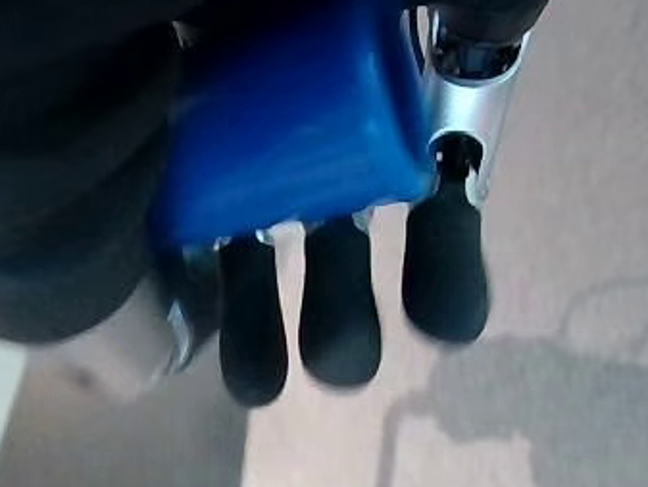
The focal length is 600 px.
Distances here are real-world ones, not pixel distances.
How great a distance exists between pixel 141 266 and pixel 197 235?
13 millimetres

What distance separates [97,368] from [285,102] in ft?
0.187

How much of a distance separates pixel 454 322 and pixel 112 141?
8.2 centimetres

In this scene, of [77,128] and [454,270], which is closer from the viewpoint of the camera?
[77,128]

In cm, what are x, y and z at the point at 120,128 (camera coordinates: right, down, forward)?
(-2.2, -1.2, 6.5)

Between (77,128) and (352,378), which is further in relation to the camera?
(352,378)

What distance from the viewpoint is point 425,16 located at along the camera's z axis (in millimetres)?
130

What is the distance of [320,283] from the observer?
0.136 m

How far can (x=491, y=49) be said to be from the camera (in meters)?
0.122

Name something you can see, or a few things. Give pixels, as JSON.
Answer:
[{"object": "blue grip", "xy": [291, 126]}]

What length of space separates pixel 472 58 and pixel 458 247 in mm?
36

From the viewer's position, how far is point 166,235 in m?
0.099

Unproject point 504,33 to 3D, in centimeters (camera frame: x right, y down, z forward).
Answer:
(3.1, -3.5, 11.5)

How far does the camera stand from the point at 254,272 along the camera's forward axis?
0.455 ft

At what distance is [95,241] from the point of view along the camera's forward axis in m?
0.074

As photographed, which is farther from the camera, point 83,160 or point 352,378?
point 352,378

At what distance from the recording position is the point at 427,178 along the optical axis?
0.285ft

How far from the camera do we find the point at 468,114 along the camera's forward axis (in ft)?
0.441
